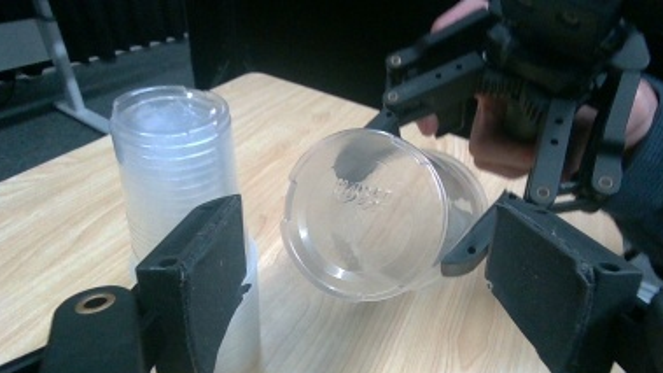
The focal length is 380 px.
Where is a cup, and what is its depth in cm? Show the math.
Location: (387, 200)
Edge pixels: (349, 298), (406, 142)
Apparent size = √((406 − 349)² + (298 − 142)²) = 166 px
Real size ≈ 4.6 cm
Distance from the camera = focal length × real size ÷ apparent size = 380 × 4.6 ÷ 166 = 10.5 cm
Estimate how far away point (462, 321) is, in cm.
31.8
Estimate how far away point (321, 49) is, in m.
1.19
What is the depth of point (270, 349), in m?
0.28
